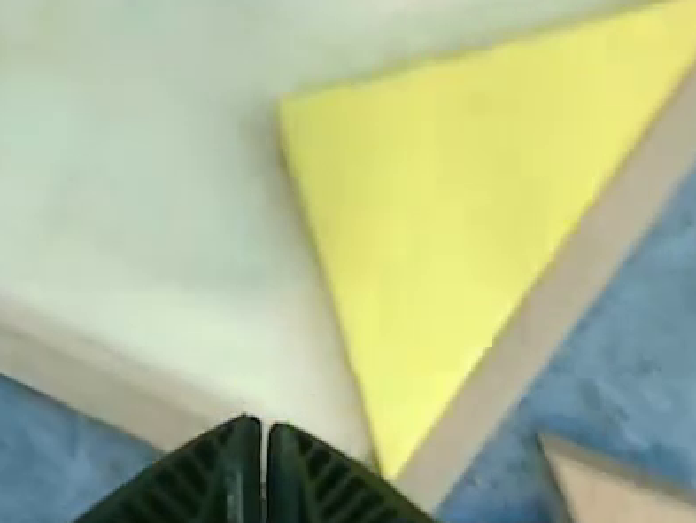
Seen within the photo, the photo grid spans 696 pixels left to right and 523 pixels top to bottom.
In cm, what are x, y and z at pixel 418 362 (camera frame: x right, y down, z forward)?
(1.2, 1.7, 13.6)

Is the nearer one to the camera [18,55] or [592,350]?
[18,55]

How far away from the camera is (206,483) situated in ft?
0.34

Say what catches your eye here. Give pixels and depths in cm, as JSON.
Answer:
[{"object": "yellow triangle", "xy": [480, 201], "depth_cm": 12.5}, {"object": "square wooden tray", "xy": [82, 114], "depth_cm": 12.6}]

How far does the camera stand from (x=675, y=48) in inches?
4.66

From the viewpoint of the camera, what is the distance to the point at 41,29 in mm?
121

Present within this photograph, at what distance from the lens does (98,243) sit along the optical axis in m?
0.13

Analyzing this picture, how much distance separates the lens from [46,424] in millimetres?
147

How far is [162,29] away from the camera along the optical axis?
122mm

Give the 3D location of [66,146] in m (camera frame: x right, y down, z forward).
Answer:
(-0.045, -0.018, 0.127)

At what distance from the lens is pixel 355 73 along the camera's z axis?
0.12 meters

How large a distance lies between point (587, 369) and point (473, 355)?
25mm

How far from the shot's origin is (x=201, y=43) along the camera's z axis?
0.12 m

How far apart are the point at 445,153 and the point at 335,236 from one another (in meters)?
0.02

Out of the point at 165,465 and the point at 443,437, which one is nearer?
the point at 165,465

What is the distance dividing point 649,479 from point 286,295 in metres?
0.08

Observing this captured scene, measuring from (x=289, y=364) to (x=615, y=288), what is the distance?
0.06 meters

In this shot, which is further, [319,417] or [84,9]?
[319,417]
